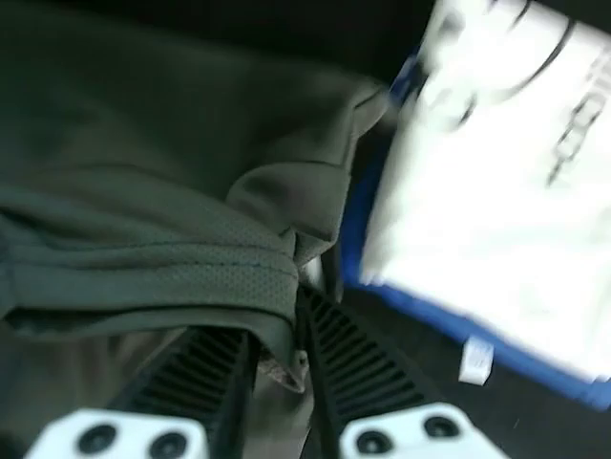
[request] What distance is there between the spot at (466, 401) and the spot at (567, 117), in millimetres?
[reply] 159 millimetres
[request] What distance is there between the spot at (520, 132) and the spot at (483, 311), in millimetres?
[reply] 85 millimetres
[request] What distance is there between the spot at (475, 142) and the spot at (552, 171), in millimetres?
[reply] 40 millimetres
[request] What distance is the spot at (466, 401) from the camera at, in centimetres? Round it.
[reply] 25 centimetres
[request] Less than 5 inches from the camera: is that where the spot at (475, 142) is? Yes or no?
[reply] No
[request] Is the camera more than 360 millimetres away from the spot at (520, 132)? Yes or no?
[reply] No
